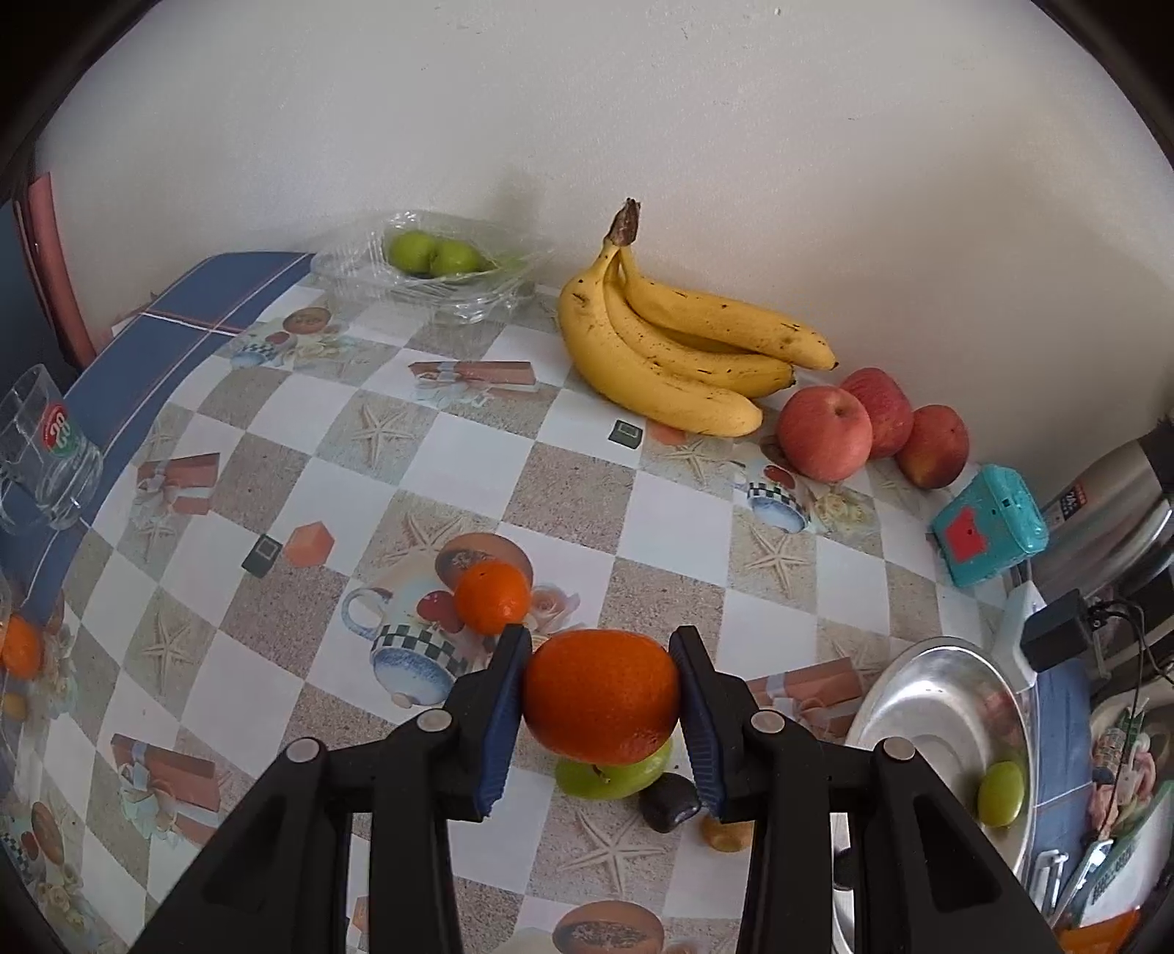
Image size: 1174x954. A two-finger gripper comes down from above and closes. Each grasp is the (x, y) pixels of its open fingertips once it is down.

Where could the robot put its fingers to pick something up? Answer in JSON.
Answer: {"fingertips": [[778, 397], [867, 476]]}

